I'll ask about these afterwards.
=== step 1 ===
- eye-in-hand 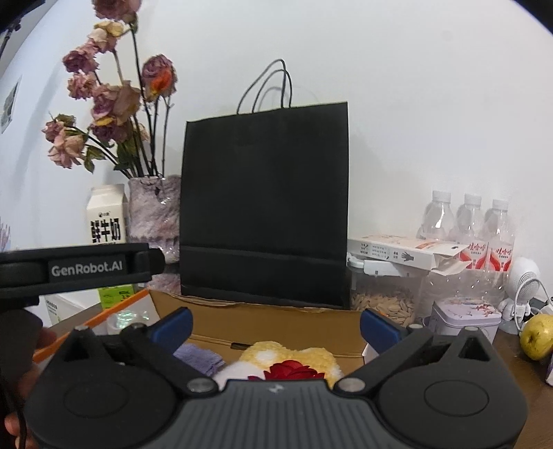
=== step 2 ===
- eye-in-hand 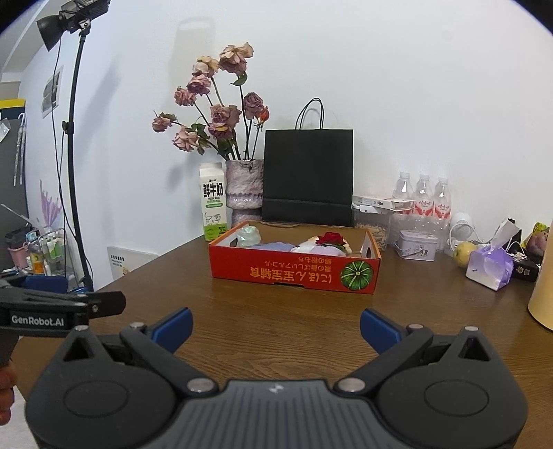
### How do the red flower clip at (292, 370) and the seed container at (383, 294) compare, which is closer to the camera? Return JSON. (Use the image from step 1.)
{"estimate": "red flower clip"}

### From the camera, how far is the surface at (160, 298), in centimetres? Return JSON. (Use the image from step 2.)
{"estimate_cm": 43.9}

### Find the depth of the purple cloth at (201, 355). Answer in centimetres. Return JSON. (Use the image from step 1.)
{"estimate_cm": 25.5}

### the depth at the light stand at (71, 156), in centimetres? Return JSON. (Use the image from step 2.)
{"estimate_cm": 63.7}

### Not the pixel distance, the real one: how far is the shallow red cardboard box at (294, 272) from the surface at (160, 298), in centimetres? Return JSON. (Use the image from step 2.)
{"estimate_cm": 25.8}

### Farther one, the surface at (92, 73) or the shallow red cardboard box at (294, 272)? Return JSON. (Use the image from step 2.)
{"estimate": "surface at (92, 73)"}

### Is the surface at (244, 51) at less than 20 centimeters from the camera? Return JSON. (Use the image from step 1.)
{"estimate": false}

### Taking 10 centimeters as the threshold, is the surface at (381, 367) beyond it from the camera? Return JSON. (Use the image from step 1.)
{"estimate": false}

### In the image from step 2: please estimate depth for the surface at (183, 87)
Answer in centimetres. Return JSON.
{"estimate_cm": 82.1}

